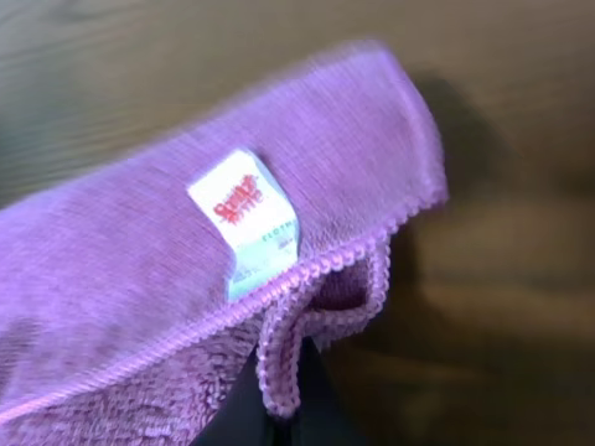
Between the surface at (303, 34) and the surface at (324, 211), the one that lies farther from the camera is the surface at (303, 34).
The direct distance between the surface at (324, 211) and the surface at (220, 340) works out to 49 mm.
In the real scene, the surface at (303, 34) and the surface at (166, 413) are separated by 161 mm, point to point.
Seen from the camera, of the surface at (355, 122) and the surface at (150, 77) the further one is the surface at (150, 77).
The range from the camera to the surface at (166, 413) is 115 mm.
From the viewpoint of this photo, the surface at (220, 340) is 118 mm away.
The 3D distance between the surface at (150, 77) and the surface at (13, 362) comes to 148 mm.
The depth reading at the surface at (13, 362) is 141 mm.
